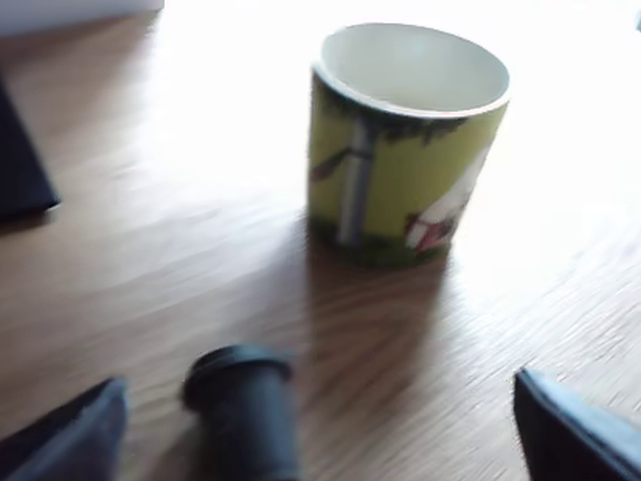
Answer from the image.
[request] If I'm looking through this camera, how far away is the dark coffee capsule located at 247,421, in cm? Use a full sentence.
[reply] Seen from the camera, the dark coffee capsule located at 247,421 lies at a depth of 21.4cm.
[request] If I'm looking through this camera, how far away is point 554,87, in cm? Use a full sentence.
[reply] Seen from the camera, point 554,87 lies at a depth of 46.1cm.
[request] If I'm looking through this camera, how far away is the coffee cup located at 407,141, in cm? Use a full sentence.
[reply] Seen from the camera, the coffee cup located at 407,141 lies at a depth of 26.3cm.
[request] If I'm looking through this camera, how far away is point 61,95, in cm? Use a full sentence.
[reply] Seen from the camera, point 61,95 lies at a depth of 39.0cm.
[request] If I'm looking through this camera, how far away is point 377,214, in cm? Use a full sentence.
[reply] Seen from the camera, point 377,214 lies at a depth of 29.0cm.
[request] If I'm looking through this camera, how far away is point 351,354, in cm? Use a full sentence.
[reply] Seen from the camera, point 351,354 lies at a depth of 26.9cm.
